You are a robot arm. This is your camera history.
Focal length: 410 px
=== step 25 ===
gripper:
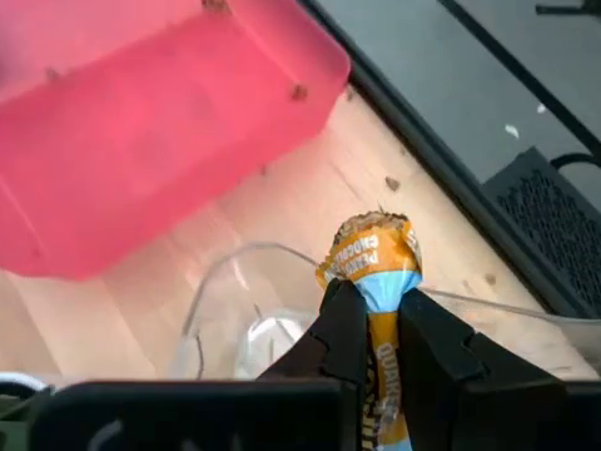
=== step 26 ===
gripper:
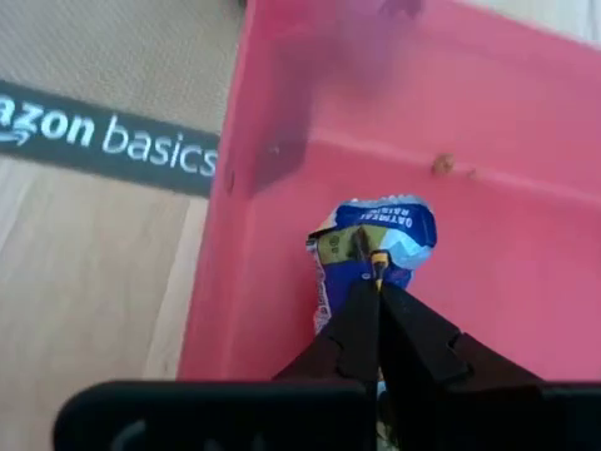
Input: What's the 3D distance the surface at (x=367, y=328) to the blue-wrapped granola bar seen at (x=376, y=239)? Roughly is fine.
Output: 33 mm
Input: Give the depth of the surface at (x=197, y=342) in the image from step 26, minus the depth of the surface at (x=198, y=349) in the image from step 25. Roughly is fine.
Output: -151 mm
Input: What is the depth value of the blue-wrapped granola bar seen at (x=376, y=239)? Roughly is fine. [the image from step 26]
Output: 102 mm
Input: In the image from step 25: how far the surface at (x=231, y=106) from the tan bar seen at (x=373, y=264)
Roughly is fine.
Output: 290 mm
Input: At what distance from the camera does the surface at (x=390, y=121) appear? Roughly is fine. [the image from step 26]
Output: 160 mm
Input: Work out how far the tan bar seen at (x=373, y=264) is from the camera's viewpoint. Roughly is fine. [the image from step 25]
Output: 93 mm
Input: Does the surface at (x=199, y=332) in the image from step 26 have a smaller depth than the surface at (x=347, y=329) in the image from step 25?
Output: no
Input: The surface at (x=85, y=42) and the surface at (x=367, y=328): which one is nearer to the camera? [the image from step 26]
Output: the surface at (x=367, y=328)
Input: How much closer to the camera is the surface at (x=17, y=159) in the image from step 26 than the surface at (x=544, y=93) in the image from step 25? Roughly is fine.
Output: 1356 mm
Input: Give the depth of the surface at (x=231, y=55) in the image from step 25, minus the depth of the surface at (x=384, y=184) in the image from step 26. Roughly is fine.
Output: 213 mm
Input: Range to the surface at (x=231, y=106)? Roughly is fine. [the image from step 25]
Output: 350 mm
